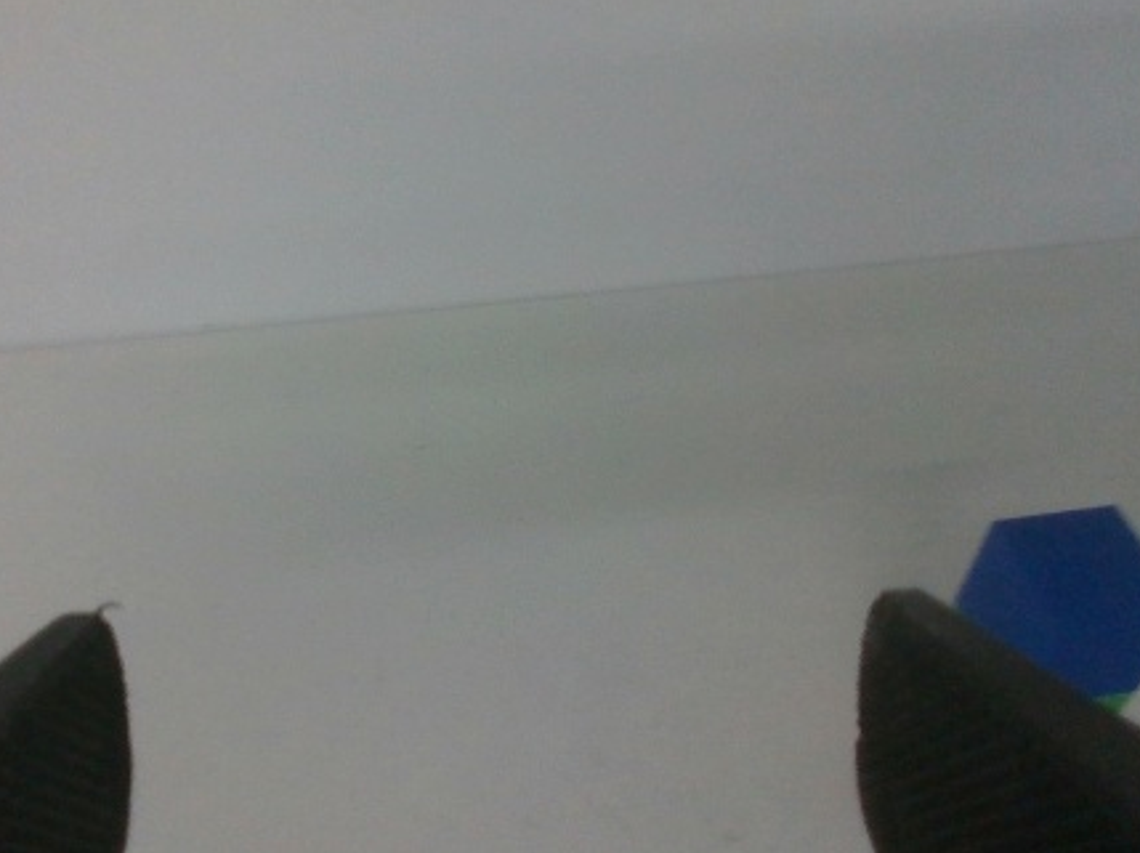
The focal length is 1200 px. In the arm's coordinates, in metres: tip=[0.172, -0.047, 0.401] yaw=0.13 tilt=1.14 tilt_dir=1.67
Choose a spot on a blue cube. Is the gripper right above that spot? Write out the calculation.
Blue cube: pixel (1072, 599)
Where the gripper would land: below the picture
Offset right in the picture ~ 0.225 m
Offset up in the picture ~ 0.177 m
Picture right, in the arm's axes = (cos(yaw), sin(yaw)) = (cos(0.13), sin(0.13)) = (0.992, 0.130)
Picture up, in the arm's axes = (-sin(yaw), cos(yaw)) = (-0.130, 0.992)
Move = offset right * picture right + offset up * picture up = 0.225 * (0.992, 0.130) + 0.177 * (-0.130, 0.992) = (0.200, 0.205) m
New position = tip + move = (0.172, -0.047) + (0.200, 0.205) = (0.372, 0.158) m
Distance to move = sqrt(0.200**2 + 0.205**2) = 0.286 m
Lined up (within 0.02 m)? 0.286 >= 0.02, so no
